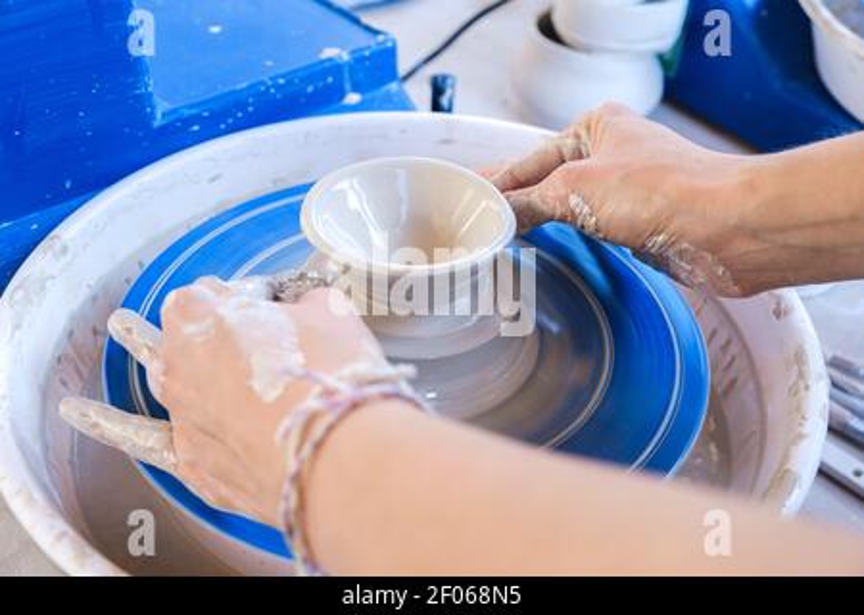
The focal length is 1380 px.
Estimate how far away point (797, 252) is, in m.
0.644
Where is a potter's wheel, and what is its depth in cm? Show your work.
Position in the image: (519, 389)
Edges: (127, 302), (703, 371)
Apparent size = √((703 − 127)² + (371 − 302)²) = 580 px
Physical size ≈ 27.8 cm
Distance = focal length × physical size ÷ apparent size = 1380 × 27.8 ÷ 580 = 66.1 cm
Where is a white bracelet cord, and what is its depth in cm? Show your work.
Position in the image: (310, 441)
Edges: (285, 533), (365, 364)
Apparent size = √((365 − 285)² + (533 − 364)²) = 187 px
Physical size ≈ 6.8 cm
Distance = focal length × physical size ÷ apparent size = 1380 × 6.8 ÷ 187 = 50.2 cm
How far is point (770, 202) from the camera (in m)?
0.632
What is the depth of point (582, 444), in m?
0.626
